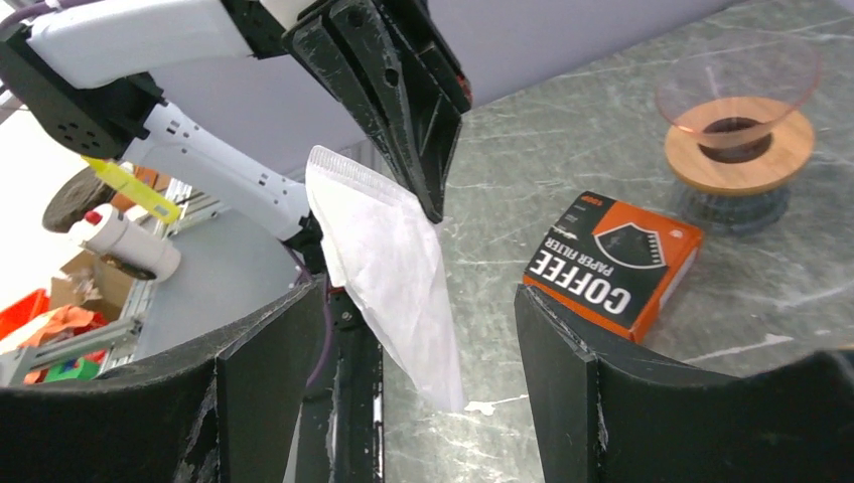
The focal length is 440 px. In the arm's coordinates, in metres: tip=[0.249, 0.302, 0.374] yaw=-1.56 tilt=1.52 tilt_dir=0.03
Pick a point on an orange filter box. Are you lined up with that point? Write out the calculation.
Orange filter box: at (612, 261)
Going straight down, the gripper lands at: (573, 470)
Gap right in the picture: about 0.082 m
Gap up in the picture: about 0.184 m
Picture right, in the arm's axes = (cos(yaw), sin(yaw)) = (cos(-1.56), sin(-1.56)) = (0.011, -1.000)
Picture up, in the arm's axes = (-sin(yaw), cos(yaw)) = (1.000, 0.011)
Move = gap right * picture right + gap up * picture up = 0.082 * (0.011, -1.000) + 0.184 * (1.000, 0.011) = (0.185, -0.080) m
Target = tip + move = (0.249, 0.302) + (0.185, -0.080) = (0.434, 0.222) m
Length of the move = sqrt(0.185^2 + (-0.080)^2) = 0.202 m
Lined up (within 0.02 m)? 0.202 >= 0.02, so no
